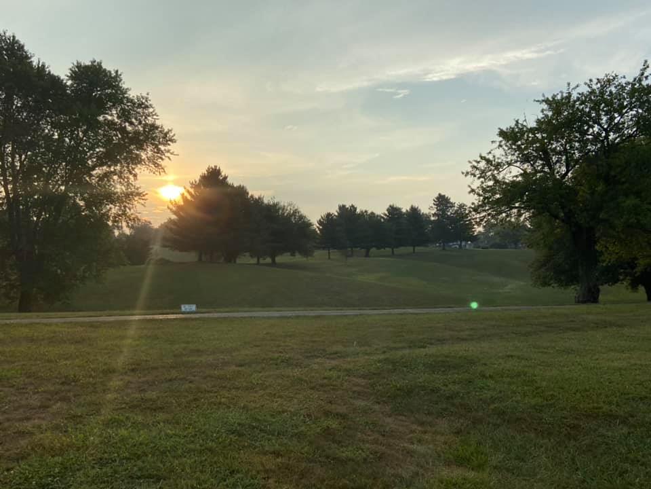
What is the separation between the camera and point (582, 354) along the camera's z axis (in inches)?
324

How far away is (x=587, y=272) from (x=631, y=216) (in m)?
5.36

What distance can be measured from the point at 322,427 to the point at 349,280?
39427 millimetres

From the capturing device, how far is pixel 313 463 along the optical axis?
4.33 meters

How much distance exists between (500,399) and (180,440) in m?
4.00

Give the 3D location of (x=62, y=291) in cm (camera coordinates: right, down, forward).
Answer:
(-1628, 292, 2808)

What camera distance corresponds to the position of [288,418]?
514 cm

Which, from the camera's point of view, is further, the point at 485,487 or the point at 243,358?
the point at 243,358

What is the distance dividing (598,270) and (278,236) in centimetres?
4319

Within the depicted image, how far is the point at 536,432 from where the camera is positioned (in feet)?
17.1

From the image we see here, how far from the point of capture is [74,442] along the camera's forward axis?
14.3ft

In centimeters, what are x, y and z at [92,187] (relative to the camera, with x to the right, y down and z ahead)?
(-1404, -345, 2731)

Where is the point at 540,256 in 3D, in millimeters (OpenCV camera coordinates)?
(16766, 927, 35406)

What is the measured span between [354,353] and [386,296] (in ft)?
95.6

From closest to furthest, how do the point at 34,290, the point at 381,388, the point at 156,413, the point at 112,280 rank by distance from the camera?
the point at 156,413
the point at 381,388
the point at 34,290
the point at 112,280

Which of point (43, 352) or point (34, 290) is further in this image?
point (34, 290)

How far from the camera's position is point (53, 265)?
27047 mm

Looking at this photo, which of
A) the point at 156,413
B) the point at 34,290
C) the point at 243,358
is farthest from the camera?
the point at 34,290

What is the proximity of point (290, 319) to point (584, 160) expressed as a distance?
57.1 feet

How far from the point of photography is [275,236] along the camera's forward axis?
65062mm

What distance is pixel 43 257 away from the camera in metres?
27.2

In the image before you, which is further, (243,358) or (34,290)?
(34,290)

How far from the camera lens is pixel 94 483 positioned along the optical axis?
375 centimetres
